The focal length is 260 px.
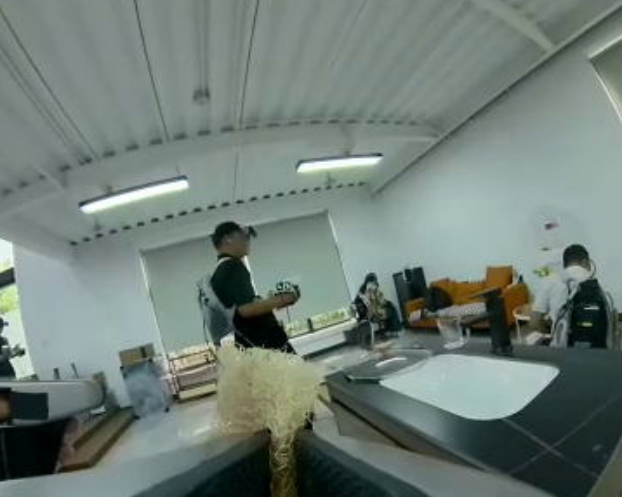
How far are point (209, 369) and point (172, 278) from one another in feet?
5.27

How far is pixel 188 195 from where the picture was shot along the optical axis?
141.49 inches

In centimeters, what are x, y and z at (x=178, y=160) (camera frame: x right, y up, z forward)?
(-128.6, 91.3, 243.7)

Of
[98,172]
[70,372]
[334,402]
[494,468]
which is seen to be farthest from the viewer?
[70,372]

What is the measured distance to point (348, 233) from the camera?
5.02m

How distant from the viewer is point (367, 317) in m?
3.85

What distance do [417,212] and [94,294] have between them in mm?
5446

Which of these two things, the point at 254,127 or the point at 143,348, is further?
the point at 143,348

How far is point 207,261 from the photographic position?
166.36 inches

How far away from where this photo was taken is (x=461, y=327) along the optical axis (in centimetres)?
79.0

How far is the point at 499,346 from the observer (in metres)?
0.64

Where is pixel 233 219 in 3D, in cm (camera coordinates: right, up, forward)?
(-130.0, 51.2, 440.7)

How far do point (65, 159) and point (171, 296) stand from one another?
262.5 cm

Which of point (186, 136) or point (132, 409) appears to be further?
point (132, 409)

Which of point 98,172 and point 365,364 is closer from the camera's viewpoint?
point 365,364

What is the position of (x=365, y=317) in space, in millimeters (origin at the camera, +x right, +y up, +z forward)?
(850, -1026, 3897)

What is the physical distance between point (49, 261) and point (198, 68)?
4.03 metres

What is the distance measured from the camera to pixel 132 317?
3.52 meters

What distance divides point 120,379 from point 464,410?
4613mm

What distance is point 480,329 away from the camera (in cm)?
302.0

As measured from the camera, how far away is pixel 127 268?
3.67 m

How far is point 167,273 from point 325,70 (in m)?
3.62

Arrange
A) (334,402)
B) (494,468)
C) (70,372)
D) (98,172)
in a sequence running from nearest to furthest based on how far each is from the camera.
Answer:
1. (494,468)
2. (334,402)
3. (98,172)
4. (70,372)
